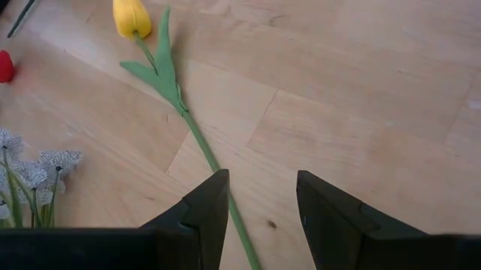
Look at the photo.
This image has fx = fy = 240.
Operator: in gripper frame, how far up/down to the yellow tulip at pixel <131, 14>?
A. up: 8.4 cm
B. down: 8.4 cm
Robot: A. up: 8.4 cm
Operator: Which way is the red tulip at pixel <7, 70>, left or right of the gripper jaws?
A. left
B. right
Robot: A. left
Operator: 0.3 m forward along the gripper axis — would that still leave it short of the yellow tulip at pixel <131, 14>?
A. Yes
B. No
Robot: B. No
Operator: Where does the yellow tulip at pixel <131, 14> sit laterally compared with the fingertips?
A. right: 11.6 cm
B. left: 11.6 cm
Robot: B. left: 11.6 cm
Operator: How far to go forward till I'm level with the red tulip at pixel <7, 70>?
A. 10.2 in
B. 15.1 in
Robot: A. 10.2 in
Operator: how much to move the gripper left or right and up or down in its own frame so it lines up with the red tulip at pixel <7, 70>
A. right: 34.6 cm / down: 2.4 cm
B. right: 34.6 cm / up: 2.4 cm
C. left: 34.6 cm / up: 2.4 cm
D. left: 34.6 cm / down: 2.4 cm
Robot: C. left: 34.6 cm / up: 2.4 cm
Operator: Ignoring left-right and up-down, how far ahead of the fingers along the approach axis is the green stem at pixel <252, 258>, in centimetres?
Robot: 1.4 cm
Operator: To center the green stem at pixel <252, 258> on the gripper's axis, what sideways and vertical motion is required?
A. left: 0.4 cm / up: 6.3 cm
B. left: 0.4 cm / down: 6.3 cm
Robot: B. left: 0.4 cm / down: 6.3 cm
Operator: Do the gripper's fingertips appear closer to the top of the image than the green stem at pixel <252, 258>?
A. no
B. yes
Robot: B. yes
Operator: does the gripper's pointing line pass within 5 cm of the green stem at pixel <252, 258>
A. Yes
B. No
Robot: B. No
